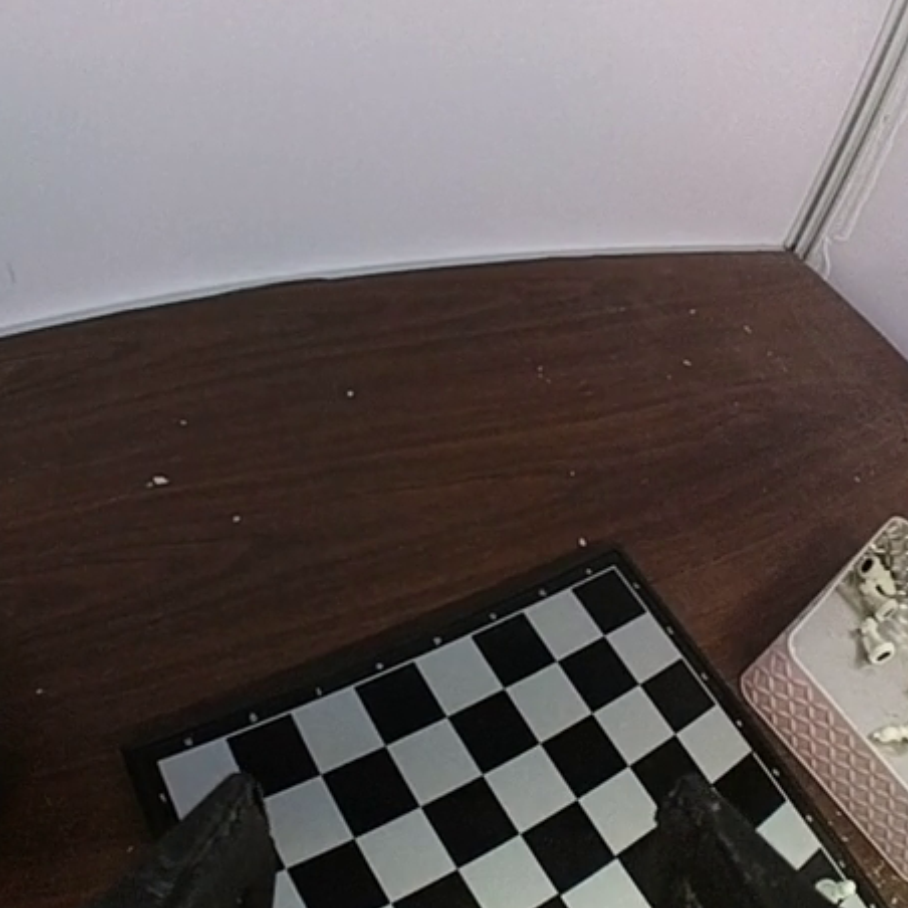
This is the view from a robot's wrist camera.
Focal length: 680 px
How much further along its pointing direction must the tool tip go to reach the level of the black-and-pale checked board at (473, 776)? Reply in plain English. For the fingertips to be even with the black-and-pale checked board, the arm must advance 13.2cm.
